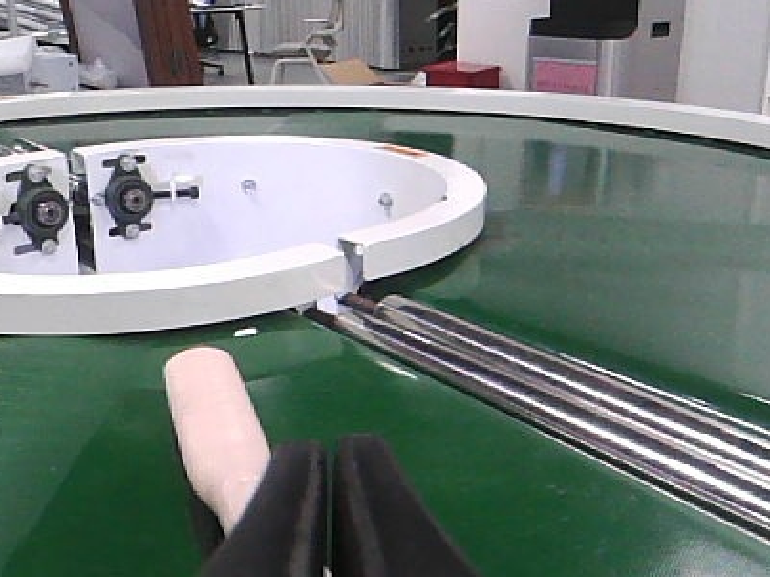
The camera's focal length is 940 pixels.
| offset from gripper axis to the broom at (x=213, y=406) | Left: 2.0 inches, down: 6.0 inches |
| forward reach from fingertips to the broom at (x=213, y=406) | 11.7 inches |
